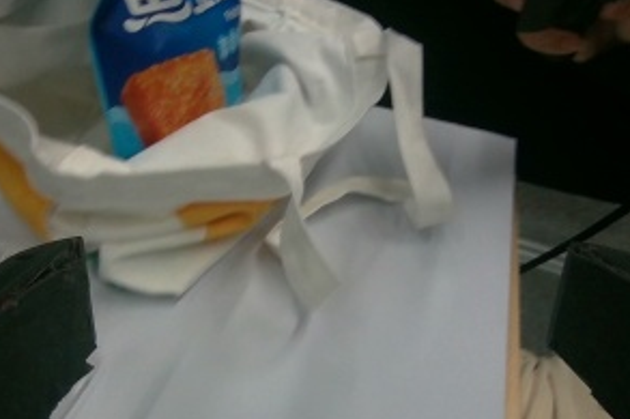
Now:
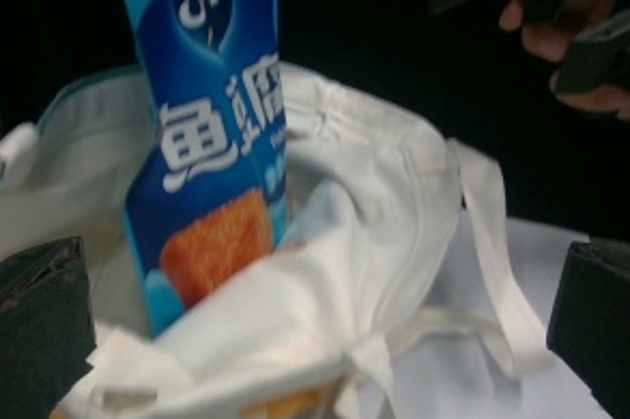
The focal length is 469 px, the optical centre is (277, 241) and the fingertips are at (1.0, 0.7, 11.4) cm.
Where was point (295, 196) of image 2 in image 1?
[251, 81]
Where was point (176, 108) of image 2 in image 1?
out of view
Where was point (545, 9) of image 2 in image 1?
out of view
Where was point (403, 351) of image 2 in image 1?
[330, 202]
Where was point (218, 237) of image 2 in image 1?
[173, 85]
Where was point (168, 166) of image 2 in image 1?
[129, 11]
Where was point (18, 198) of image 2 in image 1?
[2, 29]
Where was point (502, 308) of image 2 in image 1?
[410, 162]
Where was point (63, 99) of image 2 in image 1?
out of view
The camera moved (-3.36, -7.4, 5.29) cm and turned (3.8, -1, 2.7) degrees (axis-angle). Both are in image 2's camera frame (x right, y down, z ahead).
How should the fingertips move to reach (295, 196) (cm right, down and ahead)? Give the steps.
Match in image 1: (251, 81)
Lens distortion: small
Without the rotation = (251, 81) rotated by (-3.8, 1, -2.7) degrees = (253, 116)
Parallax in y = 116 - 196 = -80 px
Pixels from centre = 116 - 241 = -125 px
Depth = (focal length * move down - pixels from centre * move ahead) / parallax = (469 * (-7.4) - (-125) * 5.29) / (-80) = (-3470.6 - (-661.25)) / (-80) = -2809.35 / (-80) = 35.1 cm
Right of the camera = (x - centre x) * depth / focal length = (295 - 277) * 35.1 / 469 = 1.3 cm
Down from the camera = (y - centre y) * depth / focal length = (196 - 241) * 35.1 / 469 = -3.4 cm
From the fingertips = (right, down, depth) - fingertips = (1.3, -3.4, 35.1) - (1.0, 0.7, 11.4) = (0.3, -4.1, 23.7) cm
Between the fingers? no
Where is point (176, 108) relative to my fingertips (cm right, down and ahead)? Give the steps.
Match in image 1: out of view, so can't triangulate
Depth by eye: about 21.2 cm
Right of the camera = (x - centre x) * depth / focal length = (176 - 277) * 21.2 / 469 = -4.6 cm
Down from the camera = (y - centre y) * depth / focal length = (108 - 241) * 21.2 / 469 = -6.0 cm
From the fingertips = (right, down, depth) - fingertips = (-4.6, -6.0, 21.2) - (1.0, 0.7, 11.4) = (-5.6, -6.7, 9.8) cm
Between the fingers? no
